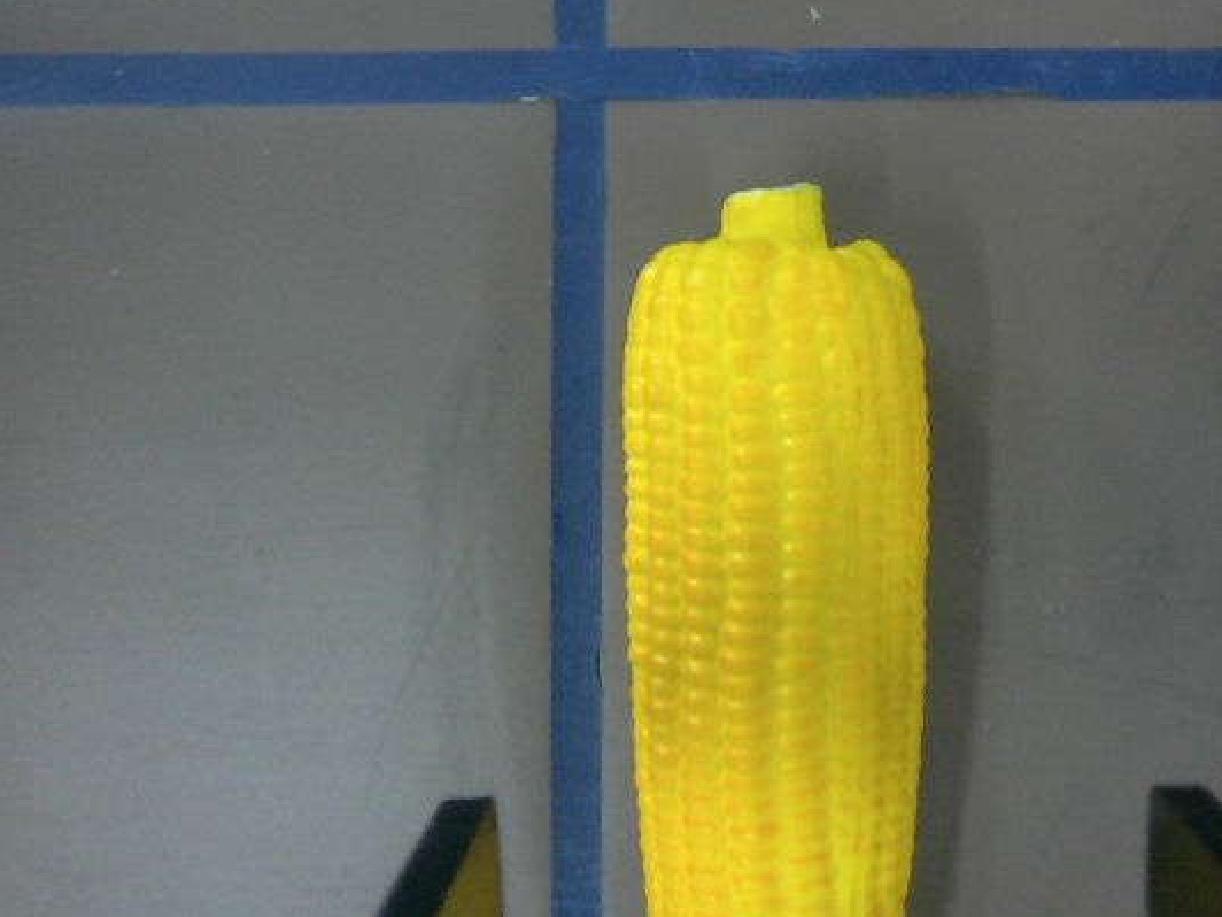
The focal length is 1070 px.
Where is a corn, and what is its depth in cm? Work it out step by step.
Position in the image: (775, 389)
Opposite edges: (628, 582), (924, 582)
Apparent size = 924 − 628 = 296 px
Actual size ≈ 4.9 cm
Distance = focal length × actual size / apparent size = 1070 × 4.9 / 296 = 17.7 cm
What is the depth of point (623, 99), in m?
0.203
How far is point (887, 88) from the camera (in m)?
0.202
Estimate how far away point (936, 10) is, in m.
0.202
